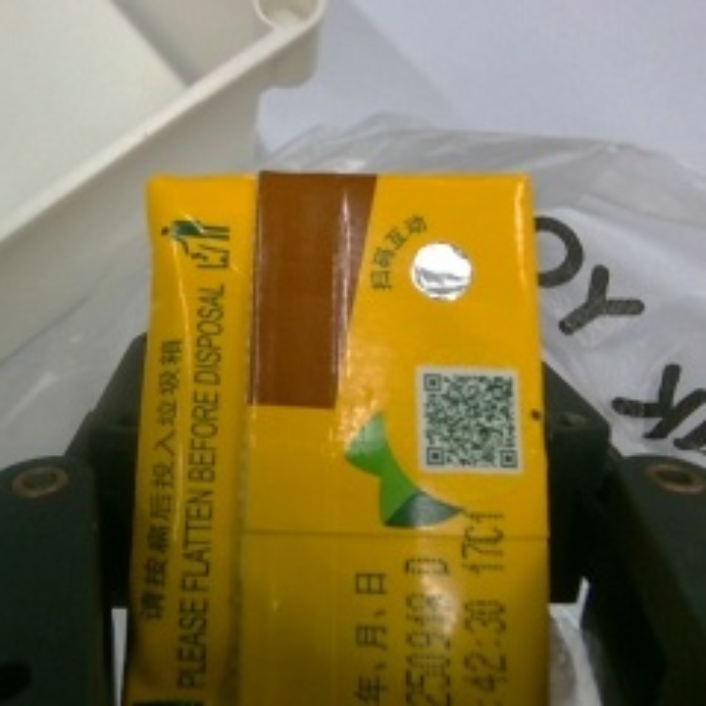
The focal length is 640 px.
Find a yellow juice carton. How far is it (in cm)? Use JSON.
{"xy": [339, 580], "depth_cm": 6.9}
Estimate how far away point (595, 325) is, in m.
0.222
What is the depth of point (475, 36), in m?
0.254
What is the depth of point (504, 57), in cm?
25.2
